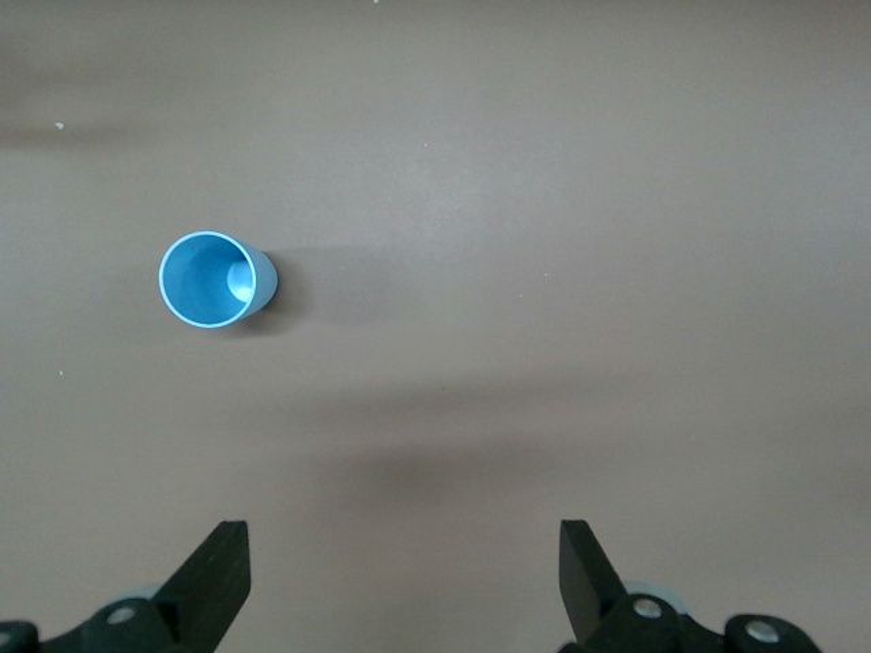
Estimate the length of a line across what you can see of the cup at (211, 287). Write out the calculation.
Real size ≈ 8.9 cm
Endpoints: (193, 325), (236, 240)
Size in pixels = √((236 - 193)² + (325 - 240)²) = 95 px
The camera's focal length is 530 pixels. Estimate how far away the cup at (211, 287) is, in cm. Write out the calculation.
Depth = focal length · real size / size in pixels = 530 · 8.9 / 95 = 49.7 cm
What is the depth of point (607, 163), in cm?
51.4
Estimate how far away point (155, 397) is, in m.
0.542
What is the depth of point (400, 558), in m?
0.570
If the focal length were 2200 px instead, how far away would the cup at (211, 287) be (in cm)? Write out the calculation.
Depth = focal length · real size / size in pixels = 2200 · 8.9 / 95 = 206.1 cm
